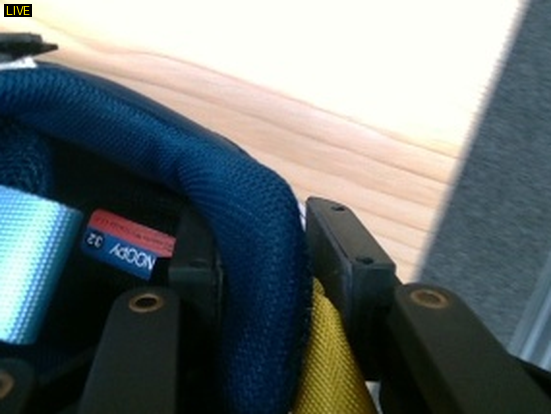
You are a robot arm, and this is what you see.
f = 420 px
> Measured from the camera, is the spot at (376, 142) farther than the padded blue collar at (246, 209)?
Yes
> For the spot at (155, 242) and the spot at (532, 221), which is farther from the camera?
spot at (532, 221)
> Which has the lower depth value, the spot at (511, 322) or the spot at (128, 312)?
spot at (128, 312)
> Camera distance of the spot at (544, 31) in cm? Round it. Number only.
83
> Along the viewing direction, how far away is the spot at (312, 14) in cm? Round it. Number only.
16
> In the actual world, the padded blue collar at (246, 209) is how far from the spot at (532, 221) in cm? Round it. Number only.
94
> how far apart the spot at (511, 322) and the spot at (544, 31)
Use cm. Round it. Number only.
57
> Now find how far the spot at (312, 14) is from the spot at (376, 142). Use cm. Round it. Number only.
5
